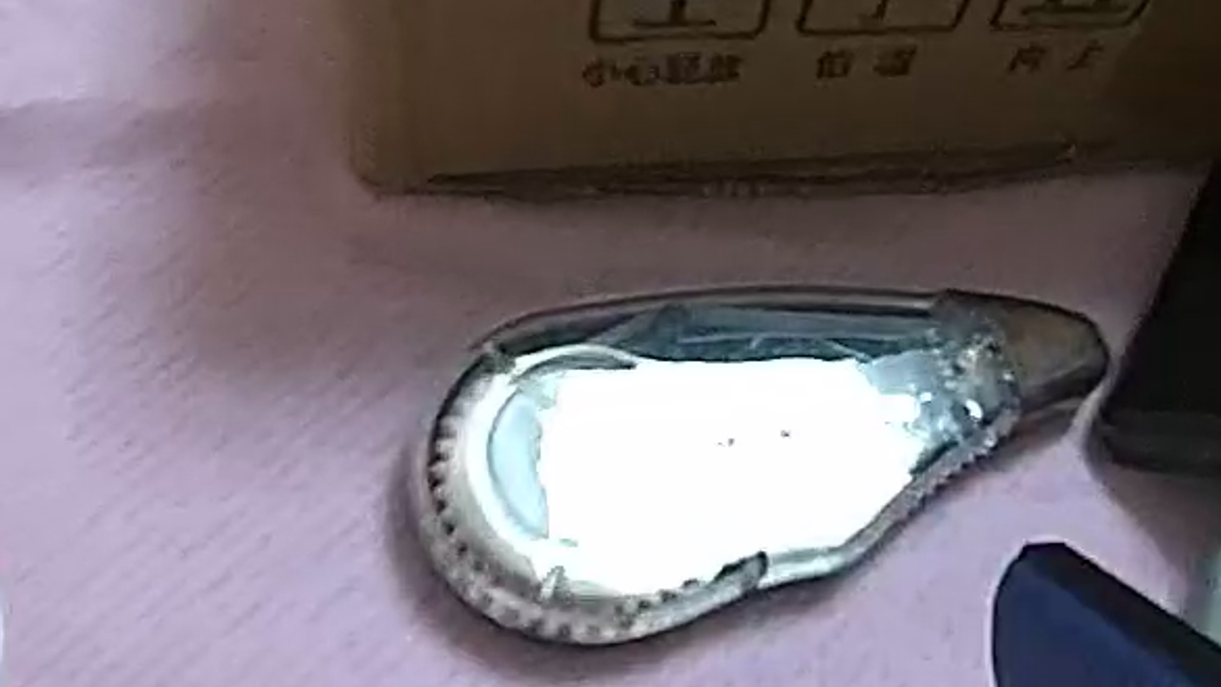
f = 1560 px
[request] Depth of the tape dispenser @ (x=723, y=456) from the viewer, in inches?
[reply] Roughly 6.8 inches
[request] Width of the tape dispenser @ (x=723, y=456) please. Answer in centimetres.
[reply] Roughly 3.6 centimetres
